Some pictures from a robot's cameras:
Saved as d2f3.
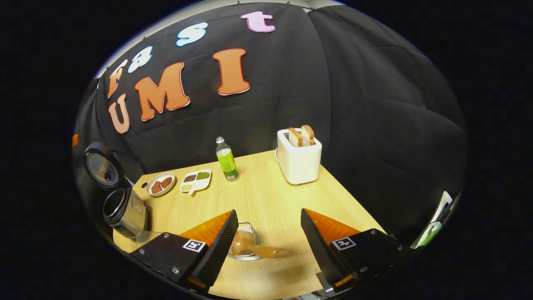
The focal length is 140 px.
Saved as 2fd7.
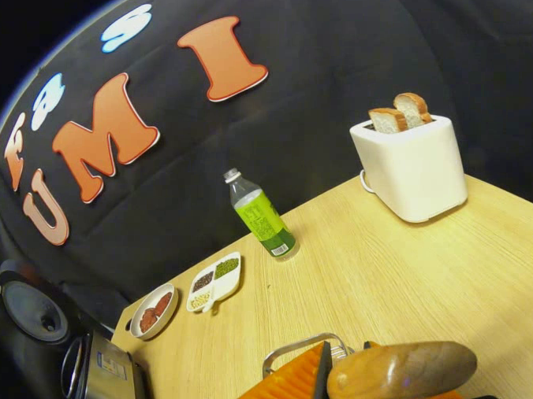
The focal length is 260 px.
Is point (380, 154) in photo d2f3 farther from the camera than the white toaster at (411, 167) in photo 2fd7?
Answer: Yes
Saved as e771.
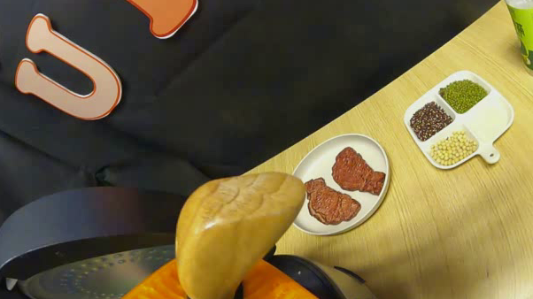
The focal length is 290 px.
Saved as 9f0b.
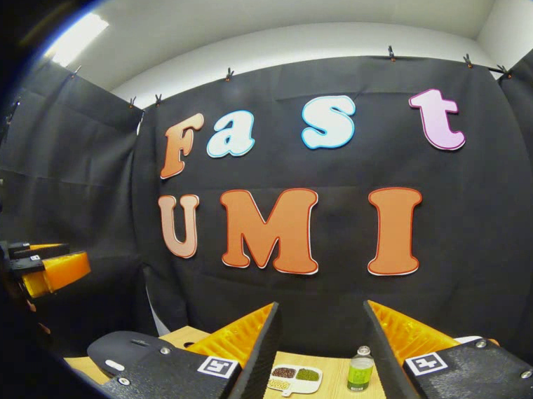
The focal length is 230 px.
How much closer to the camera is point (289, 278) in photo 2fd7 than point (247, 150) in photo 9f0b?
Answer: 40.9 centimeters
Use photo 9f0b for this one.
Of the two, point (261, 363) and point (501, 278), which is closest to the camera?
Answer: Point (261, 363)
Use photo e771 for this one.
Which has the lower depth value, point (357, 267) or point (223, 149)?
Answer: Point (357, 267)
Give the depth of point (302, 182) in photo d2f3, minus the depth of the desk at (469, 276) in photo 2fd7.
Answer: 24.9 centimeters
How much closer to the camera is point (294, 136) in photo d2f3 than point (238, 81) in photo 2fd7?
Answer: 16.7 centimeters
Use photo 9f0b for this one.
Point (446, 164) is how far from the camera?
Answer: 56.0 centimeters
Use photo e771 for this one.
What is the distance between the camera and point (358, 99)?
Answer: 63.0 centimeters
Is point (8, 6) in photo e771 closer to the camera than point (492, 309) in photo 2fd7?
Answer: No
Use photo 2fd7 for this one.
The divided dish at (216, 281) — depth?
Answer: 52.6 centimeters
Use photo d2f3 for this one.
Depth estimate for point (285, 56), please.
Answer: 54.9 centimeters
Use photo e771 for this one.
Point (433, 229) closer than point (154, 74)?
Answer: Yes
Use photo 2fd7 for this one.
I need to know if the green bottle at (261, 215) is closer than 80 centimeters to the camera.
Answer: Yes
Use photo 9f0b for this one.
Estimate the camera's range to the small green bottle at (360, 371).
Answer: 35.3 centimeters
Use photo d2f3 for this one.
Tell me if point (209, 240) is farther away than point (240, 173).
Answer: No
